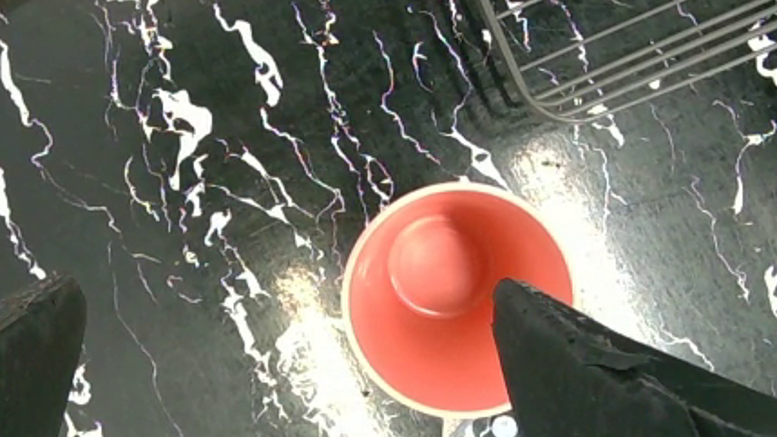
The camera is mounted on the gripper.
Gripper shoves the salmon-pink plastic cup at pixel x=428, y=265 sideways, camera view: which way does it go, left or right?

right

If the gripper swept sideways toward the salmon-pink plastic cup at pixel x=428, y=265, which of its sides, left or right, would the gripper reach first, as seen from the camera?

left

